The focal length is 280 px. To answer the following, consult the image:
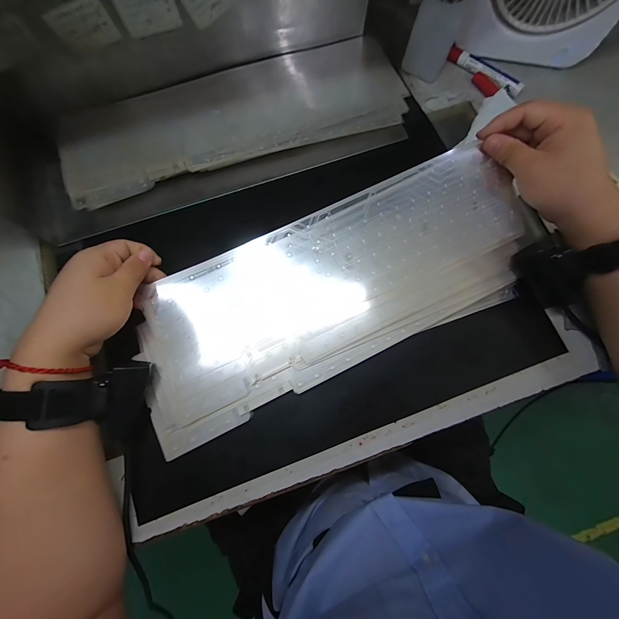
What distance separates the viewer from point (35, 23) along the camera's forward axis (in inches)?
11.38

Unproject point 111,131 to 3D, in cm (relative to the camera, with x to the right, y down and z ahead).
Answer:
(-25.8, -23.2, 36.4)

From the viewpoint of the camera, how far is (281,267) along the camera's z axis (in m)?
0.307

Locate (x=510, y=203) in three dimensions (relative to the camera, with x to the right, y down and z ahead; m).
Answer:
(0.223, -0.118, 0.311)

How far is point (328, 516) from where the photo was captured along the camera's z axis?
1.296 feet

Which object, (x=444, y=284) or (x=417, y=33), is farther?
(x=417, y=33)

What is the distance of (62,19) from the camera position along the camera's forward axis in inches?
11.61

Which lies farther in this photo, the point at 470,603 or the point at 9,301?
the point at 9,301

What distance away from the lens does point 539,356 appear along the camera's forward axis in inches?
12.23

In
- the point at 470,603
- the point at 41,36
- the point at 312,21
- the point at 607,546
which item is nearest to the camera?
the point at 470,603

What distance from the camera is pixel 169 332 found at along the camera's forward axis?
294 mm

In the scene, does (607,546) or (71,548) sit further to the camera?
(607,546)

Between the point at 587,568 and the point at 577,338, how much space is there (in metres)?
0.216

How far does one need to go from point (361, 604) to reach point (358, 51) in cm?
64.2

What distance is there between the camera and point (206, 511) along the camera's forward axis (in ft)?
0.890

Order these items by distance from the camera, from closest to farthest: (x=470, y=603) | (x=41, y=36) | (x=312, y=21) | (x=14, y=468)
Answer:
(x=14, y=468)
(x=470, y=603)
(x=41, y=36)
(x=312, y=21)

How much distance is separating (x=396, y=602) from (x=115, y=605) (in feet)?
0.792

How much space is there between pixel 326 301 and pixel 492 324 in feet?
0.619

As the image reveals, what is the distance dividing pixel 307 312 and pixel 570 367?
0.293m

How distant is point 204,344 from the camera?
293 mm

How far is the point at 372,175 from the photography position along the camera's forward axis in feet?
1.787

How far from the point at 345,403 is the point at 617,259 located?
0.288 m

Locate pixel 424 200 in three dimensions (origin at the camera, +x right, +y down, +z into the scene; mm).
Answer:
(126, -120, 308)
